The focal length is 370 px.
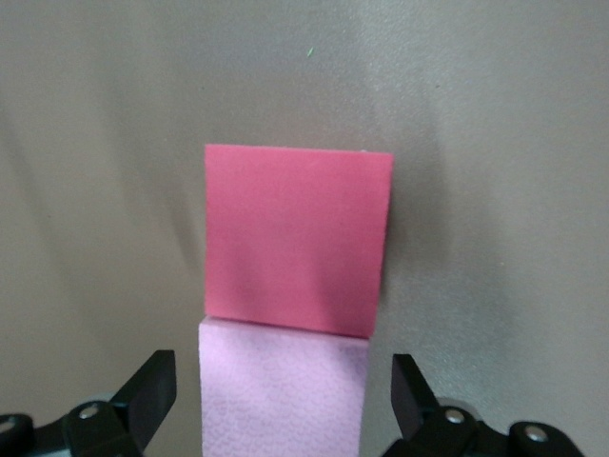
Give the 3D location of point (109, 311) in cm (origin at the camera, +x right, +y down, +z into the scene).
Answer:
(-11.4, 4.6, 21.1)

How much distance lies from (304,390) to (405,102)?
123mm

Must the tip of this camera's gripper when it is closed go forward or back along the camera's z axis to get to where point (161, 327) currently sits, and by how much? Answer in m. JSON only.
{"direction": "forward", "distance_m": 0.043}

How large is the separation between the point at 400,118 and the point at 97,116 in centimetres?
14.9

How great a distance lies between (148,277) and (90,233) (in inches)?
1.59

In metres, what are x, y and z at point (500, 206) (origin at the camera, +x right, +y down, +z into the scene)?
(0.085, -0.012, 0.161)

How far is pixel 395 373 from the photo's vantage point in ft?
0.473

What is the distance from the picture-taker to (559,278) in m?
0.163

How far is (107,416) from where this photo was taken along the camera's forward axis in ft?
0.338

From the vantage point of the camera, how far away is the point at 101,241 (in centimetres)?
20.1

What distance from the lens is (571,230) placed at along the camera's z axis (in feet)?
0.518

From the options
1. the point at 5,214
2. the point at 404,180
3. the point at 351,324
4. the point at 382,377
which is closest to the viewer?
the point at 351,324

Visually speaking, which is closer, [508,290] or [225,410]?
[225,410]

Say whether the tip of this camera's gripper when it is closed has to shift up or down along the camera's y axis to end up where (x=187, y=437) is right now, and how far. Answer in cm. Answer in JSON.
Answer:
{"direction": "down", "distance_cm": 6.1}

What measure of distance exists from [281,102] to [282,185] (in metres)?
0.069

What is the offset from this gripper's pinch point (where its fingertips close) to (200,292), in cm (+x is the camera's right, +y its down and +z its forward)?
(-4.7, -3.0, 3.3)

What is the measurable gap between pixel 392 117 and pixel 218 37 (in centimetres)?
8.7

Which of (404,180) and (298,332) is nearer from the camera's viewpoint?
(298,332)

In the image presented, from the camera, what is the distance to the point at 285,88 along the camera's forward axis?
0.166 metres

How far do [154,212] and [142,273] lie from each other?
0.036 meters

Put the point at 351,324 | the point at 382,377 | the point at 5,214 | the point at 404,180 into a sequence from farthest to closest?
1. the point at 5,214
2. the point at 382,377
3. the point at 404,180
4. the point at 351,324

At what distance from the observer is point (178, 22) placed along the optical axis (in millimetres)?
168

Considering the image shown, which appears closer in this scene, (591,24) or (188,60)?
(591,24)

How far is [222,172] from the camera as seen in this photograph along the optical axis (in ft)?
0.385

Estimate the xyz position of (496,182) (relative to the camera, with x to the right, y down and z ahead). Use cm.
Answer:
(8.2, -2.2, 15.9)

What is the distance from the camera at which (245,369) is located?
12.9cm

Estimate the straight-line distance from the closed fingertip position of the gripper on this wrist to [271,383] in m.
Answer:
0.038
